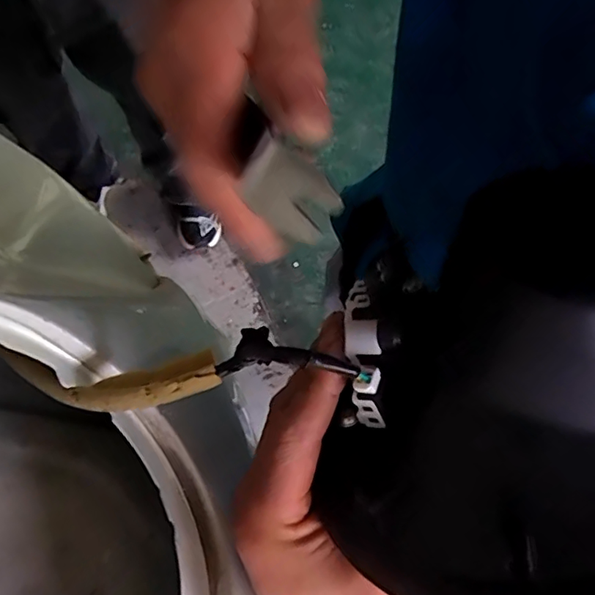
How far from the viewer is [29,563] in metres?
0.256

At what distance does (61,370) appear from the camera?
0.240 m

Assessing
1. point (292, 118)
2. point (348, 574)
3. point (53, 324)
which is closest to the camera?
point (292, 118)

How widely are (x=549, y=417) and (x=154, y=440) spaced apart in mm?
181

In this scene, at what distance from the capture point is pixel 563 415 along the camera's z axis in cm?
17.2

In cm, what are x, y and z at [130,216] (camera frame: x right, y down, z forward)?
(-46.1, -22.3, 143.0)

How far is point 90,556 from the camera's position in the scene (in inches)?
10.49

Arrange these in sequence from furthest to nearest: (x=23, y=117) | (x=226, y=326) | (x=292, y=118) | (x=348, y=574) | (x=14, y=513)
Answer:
1. (x=226, y=326)
2. (x=23, y=117)
3. (x=14, y=513)
4. (x=348, y=574)
5. (x=292, y=118)

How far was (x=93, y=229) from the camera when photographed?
48.7 cm

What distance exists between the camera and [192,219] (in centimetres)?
134.8

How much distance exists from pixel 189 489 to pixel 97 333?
3.59 inches

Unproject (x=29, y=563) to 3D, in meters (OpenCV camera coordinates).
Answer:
(-0.132, 0.131, 0.256)

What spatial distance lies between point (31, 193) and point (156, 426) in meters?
0.281

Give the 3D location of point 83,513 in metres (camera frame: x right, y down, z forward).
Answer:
(-0.113, 0.114, 0.275)

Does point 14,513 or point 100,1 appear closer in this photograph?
point 14,513

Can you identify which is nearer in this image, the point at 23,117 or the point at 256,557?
the point at 256,557

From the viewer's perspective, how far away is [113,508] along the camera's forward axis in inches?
11.04

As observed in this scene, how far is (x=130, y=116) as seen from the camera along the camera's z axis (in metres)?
1.028

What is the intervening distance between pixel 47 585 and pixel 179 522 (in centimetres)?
7.8

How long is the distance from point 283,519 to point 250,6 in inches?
7.50

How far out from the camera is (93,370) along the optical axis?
0.255 meters

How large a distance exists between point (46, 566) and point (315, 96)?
25.4cm
